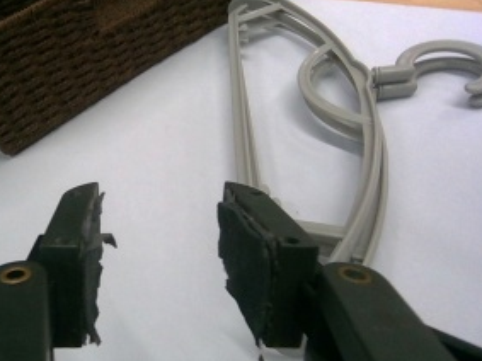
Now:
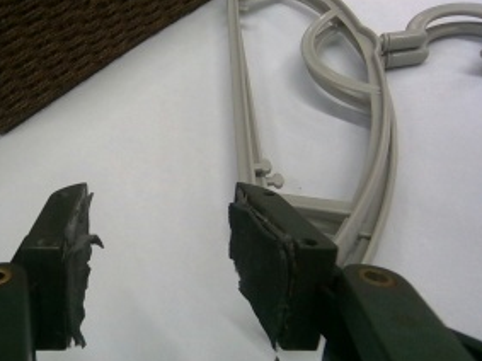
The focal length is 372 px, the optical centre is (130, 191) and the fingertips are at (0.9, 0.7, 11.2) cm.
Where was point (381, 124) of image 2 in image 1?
[373, 152]
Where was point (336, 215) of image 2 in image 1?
[330, 238]
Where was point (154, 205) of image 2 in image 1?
[158, 226]
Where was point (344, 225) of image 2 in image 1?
[338, 247]
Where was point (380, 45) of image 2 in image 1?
[372, 78]
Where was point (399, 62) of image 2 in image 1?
[390, 94]
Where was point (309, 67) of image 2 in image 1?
[305, 97]
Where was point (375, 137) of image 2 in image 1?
[367, 163]
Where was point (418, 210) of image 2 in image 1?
[408, 234]
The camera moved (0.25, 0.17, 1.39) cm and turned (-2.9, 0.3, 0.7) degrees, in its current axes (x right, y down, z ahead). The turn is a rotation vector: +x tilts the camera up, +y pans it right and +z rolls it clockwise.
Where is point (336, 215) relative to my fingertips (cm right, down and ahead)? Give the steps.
In image 1: (330, 238)
Lens distortion: small
With the camera's turn undone = (330, 238) rotated by (2.9, -0.3, -0.7) degrees = (327, 216)
Disparity in x = 327 - 336 = -9 px, too small to triangulate
Estimated depth ≈ 19.0 cm
Right of the camera = (x - centre x) * depth / focal length = (336 - 130) * 19.0 / 372 = 10.5 cm
Down from the camera = (y - centre y) * depth / focal length = (215 - 191) * 19.0 / 372 = 1.2 cm
Offset = (right, down, depth) - fingertips = (10.5, 1.2, 19.0) - (0.9, 0.7, 11.2) = (9.6, 0.5, 7.8) cm
Between the fingers? no
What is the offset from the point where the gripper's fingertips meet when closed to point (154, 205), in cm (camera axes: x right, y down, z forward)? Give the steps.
In image 1: (158, 226)
Lens distortion: small
With the camera's turn undone = (158, 226) rotated by (2.9, -0.3, -0.7) degrees = (156, 207)
Disparity in x = 156 - 154 = 2 px, too small to triangulate
Estimated depth ≈ 26.6 cm
Right of the camera = (x - centre x) * depth / focal length = (154 - 130) * 26.6 / 372 = 1.7 cm
Down from the camera = (y - centre y) * depth / focal length = (205 - 191) * 26.6 / 372 = 1.0 cm
Offset = (right, down, depth) - fingertips = (1.7, 1.0, 26.6) - (0.9, 0.7, 11.2) = (0.8, 0.3, 15.4) cm
Between the fingers? no
